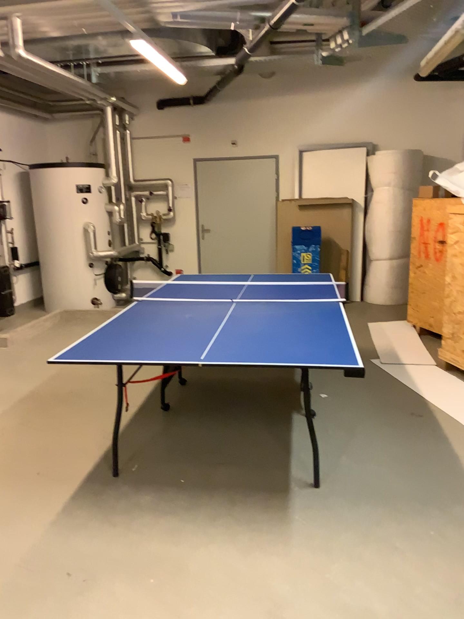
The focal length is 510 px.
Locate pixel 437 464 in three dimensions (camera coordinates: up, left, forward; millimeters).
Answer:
(-905, -1157, 2877)

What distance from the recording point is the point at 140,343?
106 inches

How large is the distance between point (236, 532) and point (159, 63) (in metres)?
4.10

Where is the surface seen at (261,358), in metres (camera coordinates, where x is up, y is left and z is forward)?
(-0.26, -0.14, 2.39)

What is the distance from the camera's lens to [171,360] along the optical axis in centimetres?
240

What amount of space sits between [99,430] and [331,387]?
1813 mm

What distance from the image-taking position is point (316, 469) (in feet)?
8.93

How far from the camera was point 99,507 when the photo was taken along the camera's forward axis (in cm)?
257

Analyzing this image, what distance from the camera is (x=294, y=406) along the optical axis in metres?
3.76

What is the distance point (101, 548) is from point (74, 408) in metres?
1.65

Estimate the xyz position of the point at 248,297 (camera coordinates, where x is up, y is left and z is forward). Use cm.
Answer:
(4, -13, 368)

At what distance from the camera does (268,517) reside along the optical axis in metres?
2.46

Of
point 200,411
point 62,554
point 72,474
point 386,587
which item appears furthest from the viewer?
point 200,411

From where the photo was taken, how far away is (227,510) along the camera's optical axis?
253cm

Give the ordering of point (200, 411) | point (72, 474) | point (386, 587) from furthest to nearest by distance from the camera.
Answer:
point (200, 411) > point (72, 474) > point (386, 587)

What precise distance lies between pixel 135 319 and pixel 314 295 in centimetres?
130

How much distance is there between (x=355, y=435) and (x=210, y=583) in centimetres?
150

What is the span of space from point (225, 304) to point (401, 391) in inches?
61.6

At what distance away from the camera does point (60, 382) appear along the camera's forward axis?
4.33m

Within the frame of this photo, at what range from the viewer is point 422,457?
296cm

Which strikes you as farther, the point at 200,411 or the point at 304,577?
the point at 200,411

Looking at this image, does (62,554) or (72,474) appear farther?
(72,474)
